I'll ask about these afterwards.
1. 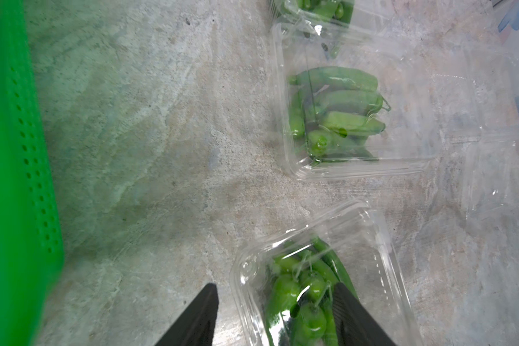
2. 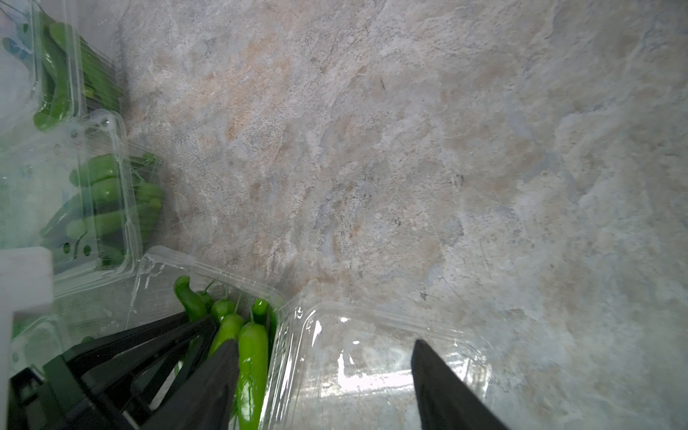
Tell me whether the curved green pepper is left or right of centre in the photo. Left.
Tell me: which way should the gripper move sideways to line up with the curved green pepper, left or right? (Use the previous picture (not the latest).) Right.
